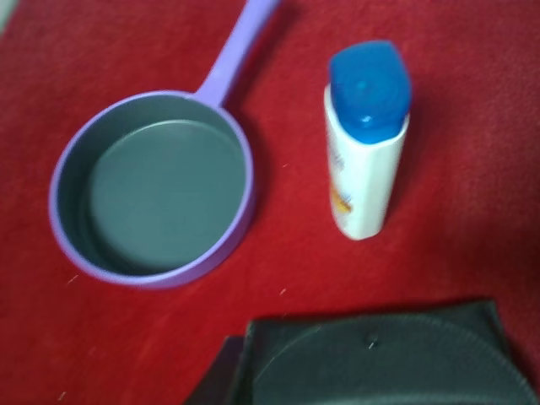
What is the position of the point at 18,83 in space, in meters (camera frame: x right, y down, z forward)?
(-0.223, -0.106, 0.449)

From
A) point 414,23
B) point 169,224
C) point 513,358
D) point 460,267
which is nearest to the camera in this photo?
point 513,358

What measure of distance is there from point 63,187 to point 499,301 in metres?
0.305

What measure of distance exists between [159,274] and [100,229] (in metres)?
0.060

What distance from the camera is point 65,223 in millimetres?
354

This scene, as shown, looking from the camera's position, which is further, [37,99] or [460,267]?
[37,99]

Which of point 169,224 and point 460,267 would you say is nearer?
point 460,267

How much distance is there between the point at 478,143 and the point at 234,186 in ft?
0.592

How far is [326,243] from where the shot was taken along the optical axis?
0.358m

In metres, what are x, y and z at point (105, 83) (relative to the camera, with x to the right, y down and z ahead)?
(-0.145, -0.104, 0.437)

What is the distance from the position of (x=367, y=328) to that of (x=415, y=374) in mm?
36

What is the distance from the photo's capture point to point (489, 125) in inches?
14.95

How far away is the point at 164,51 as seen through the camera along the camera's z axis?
44.2cm

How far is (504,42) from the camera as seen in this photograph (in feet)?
1.334

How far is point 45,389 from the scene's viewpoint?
0.346 meters

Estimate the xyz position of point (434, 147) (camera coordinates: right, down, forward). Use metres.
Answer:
(0.116, -0.043, 0.378)

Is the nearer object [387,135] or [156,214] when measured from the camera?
[387,135]

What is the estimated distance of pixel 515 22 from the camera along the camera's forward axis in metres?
0.413

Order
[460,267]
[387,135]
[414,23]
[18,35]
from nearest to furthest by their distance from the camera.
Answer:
[387,135] < [460,267] < [414,23] < [18,35]

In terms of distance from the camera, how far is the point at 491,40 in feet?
1.340

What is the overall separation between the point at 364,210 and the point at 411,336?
0.254ft

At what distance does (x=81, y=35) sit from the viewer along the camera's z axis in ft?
1.507

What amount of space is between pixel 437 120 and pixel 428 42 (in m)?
0.073
